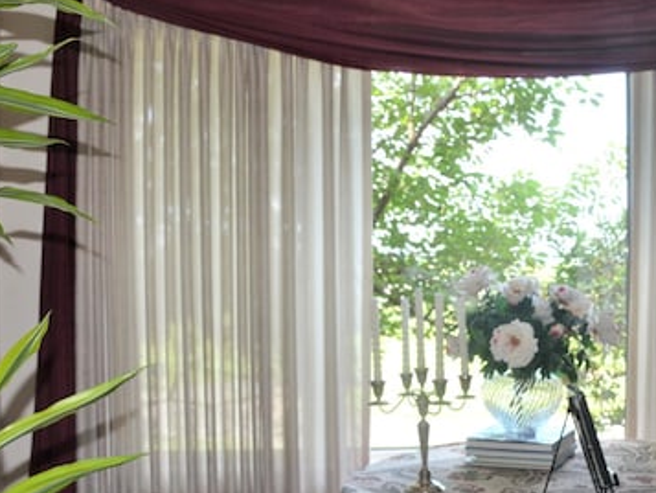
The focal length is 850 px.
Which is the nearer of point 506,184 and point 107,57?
point 107,57

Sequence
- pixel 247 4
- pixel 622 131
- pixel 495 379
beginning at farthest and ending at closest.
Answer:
pixel 622 131 → pixel 247 4 → pixel 495 379

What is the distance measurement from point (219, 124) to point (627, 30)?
156cm

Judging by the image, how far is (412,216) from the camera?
4.22 meters

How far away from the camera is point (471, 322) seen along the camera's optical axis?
2.24 meters

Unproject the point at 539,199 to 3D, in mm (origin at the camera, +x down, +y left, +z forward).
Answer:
(-231, -1039, 4132)

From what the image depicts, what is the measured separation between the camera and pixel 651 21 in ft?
10.4

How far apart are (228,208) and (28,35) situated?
0.96 metres

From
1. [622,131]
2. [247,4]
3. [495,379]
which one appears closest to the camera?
[495,379]

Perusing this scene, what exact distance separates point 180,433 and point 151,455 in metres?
0.13

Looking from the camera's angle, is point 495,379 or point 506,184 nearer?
point 495,379

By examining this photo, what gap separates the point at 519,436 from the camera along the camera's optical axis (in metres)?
2.26

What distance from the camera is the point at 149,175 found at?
3.17 metres

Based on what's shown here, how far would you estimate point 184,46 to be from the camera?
317 centimetres

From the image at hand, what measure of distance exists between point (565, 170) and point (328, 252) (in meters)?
1.47

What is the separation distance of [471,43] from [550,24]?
0.32 metres

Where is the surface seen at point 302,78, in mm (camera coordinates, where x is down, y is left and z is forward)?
(-620, 92, 3190)

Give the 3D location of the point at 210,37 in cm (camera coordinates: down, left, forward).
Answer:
(-76, 42, 318)

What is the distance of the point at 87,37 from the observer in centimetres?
312

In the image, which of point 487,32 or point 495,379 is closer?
point 495,379

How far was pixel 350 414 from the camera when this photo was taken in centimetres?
318

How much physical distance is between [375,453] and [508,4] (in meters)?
1.92

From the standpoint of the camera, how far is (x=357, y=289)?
10.5 feet
